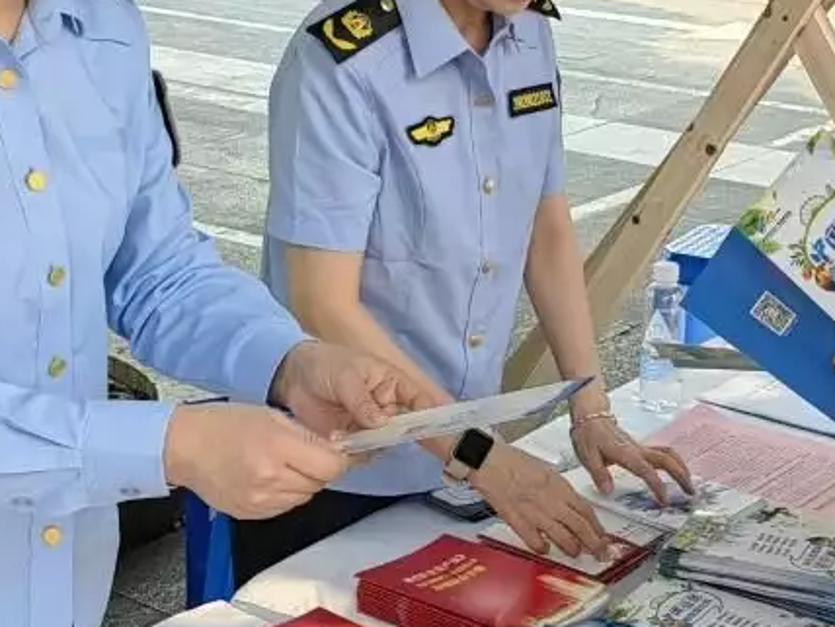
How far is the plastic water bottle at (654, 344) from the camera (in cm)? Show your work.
Endpoints: (663, 259), (661, 412)
Actual size: about 22.1 cm
Apparent size = sqrt((663 - 661)^2 + (412 - 259)^2) = 153 px
Focal length: about 1680 px
Distance from the camera = focal length * actual size / apparent size = 1680 * 22.1 / 153 = 242.7 cm
